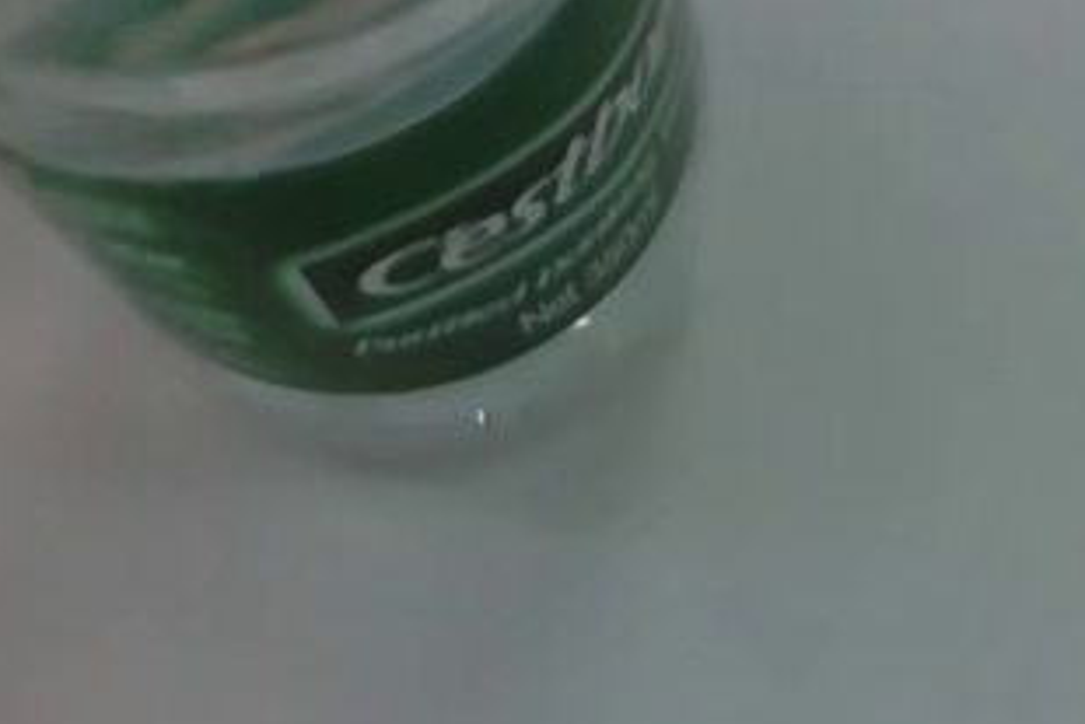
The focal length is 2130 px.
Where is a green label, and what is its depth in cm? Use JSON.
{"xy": [407, 264], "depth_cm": 16.1}
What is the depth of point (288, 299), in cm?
16.3
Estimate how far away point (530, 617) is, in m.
0.213
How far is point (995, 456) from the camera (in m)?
0.214
